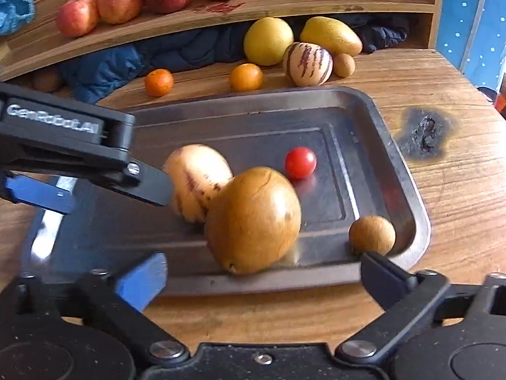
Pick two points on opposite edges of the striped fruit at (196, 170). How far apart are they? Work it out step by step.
Real size ≈ 4.9 cm
Edges: (172, 209), (212, 148)
Size in the image = sqrt((212 - 172)^2 + (209 - 148)^2) = 73 px
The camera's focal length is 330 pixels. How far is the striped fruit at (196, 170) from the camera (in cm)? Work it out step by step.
Distance from the camera = focal length * real size / size in the image = 330 * 4.9 / 73 = 22.2 cm
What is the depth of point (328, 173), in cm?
25.3
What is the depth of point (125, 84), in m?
0.392
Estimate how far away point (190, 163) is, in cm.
20.7
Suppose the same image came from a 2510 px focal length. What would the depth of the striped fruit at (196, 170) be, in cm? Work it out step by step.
Distance from the camera = focal length * real size / size in the image = 2510 * 4.9 / 73 = 168.5 cm
